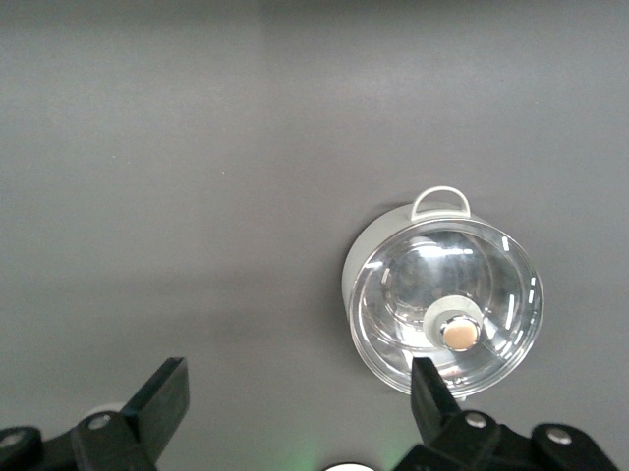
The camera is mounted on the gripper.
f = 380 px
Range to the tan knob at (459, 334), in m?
0.417m.

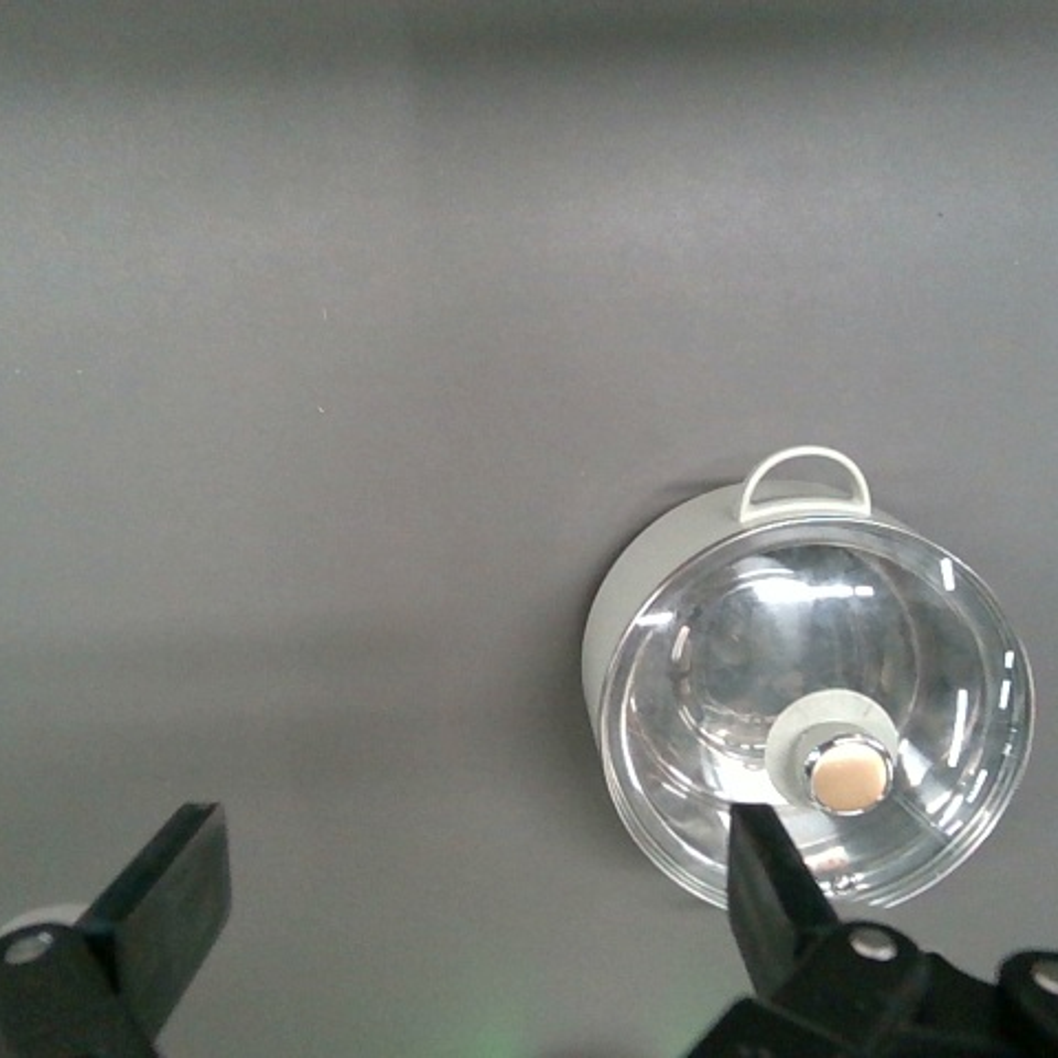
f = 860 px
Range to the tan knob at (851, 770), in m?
0.419m.

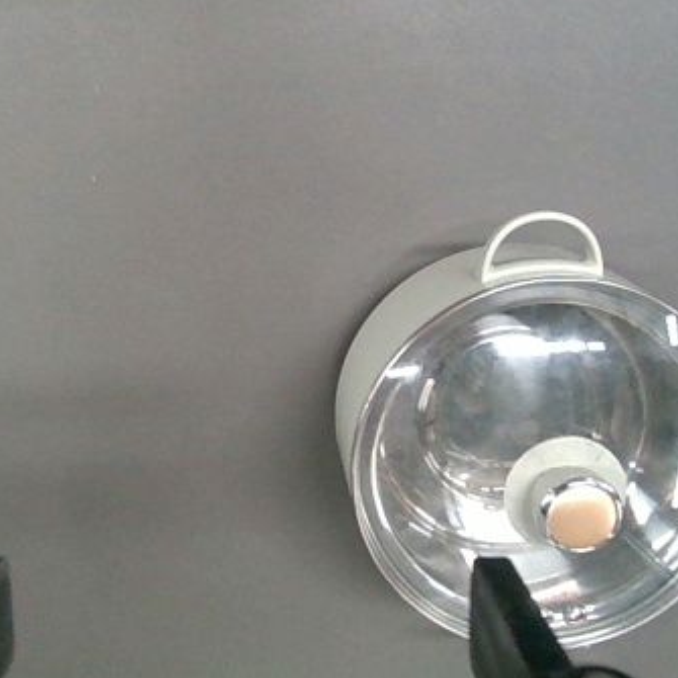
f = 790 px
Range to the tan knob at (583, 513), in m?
0.418m.

